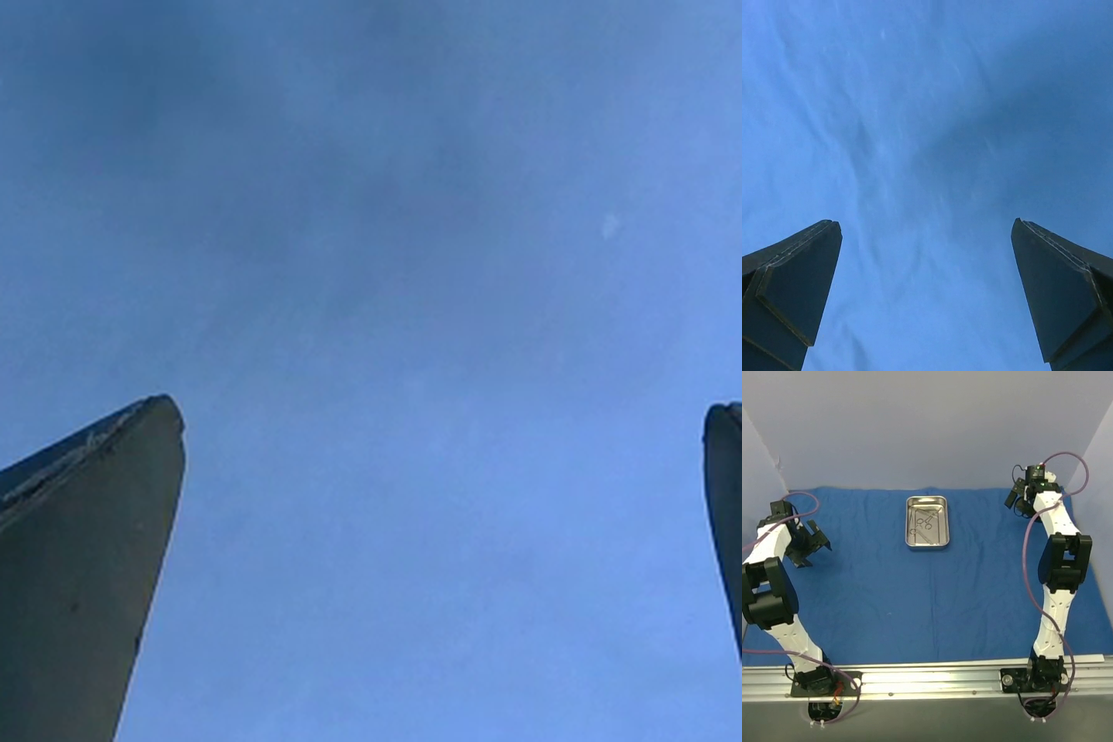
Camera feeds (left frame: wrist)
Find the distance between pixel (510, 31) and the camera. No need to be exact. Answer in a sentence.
Measured from the camera, pixel (510, 31) is 18 centimeters away.
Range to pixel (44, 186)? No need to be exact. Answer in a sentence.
Measured from the camera, pixel (44, 186) is 19 centimeters away.
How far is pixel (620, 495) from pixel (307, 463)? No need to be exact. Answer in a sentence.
The 3D distance between pixel (620, 495) and pixel (307, 463) comes to 9 centimeters.
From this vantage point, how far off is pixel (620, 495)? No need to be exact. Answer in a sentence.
From where the picture was taken, pixel (620, 495) is about 27 centimeters away.
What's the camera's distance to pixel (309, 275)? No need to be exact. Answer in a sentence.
From the lens, pixel (309, 275) is about 21 centimeters away.
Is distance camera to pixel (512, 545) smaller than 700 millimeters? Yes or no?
Yes.
